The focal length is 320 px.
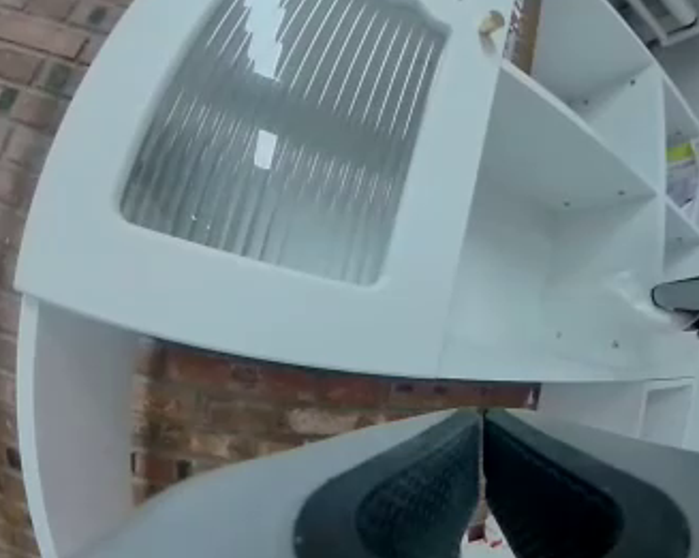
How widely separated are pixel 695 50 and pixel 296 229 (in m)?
1.688

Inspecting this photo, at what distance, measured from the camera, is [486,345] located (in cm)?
54.8

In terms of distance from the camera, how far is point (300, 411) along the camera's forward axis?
0.549 meters

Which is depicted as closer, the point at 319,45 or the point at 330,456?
the point at 330,456

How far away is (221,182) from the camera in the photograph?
0.215m

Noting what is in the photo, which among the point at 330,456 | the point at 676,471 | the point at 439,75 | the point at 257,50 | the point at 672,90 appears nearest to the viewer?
the point at 676,471

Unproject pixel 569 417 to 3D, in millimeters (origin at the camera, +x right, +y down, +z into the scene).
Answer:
(386, 276, 481)

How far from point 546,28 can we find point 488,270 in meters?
0.498

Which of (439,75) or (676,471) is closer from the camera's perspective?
(676,471)

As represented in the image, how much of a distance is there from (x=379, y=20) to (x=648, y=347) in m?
0.566

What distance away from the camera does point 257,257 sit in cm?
22.1

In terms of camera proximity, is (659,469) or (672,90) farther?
(672,90)

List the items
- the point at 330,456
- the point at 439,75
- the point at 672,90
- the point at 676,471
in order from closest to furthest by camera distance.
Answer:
the point at 676,471 < the point at 330,456 < the point at 439,75 < the point at 672,90

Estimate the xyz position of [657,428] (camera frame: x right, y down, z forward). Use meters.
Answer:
(0.653, 0.374, 0.474)

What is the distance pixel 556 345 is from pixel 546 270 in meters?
0.161

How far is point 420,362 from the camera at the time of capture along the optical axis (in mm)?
240

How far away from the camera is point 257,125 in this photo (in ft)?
0.714

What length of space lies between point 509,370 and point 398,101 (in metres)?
0.264

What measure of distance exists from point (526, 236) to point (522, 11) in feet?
1.340

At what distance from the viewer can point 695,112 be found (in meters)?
0.630

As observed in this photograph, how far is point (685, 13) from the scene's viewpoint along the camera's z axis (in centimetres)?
48.3

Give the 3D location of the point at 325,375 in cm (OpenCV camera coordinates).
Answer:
(-4.3, 16.1, 55.8)

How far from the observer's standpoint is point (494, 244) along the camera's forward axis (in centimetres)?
54.9
